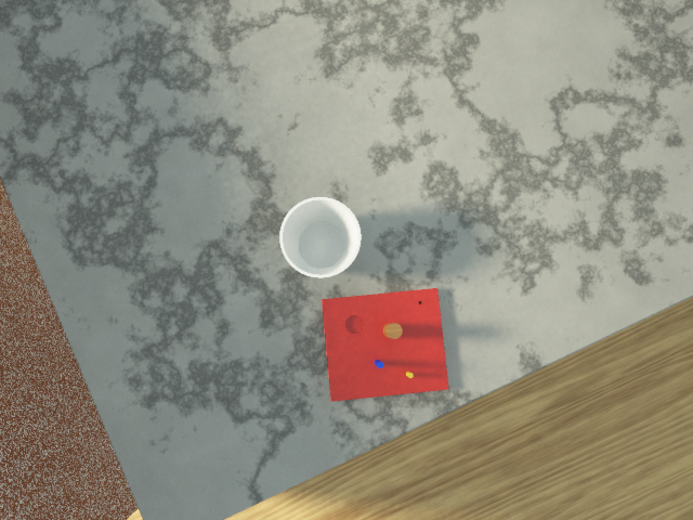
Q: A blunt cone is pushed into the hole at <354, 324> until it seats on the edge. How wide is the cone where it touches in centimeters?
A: around 2.2 cm
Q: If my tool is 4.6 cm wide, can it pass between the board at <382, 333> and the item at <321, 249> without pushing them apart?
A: nope
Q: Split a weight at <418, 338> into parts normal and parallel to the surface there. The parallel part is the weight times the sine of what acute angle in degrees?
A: around 0 degrees
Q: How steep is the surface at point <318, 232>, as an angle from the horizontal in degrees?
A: around 0 degrees
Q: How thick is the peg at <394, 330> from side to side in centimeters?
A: around 1.7 cm
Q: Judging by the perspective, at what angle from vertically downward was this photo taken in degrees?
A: around 6 degrees
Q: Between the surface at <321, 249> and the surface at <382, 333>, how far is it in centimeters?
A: around 12.4 cm
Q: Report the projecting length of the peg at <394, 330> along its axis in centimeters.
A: around 5.2 cm
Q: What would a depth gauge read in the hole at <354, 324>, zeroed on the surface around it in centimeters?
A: around 0.5 cm
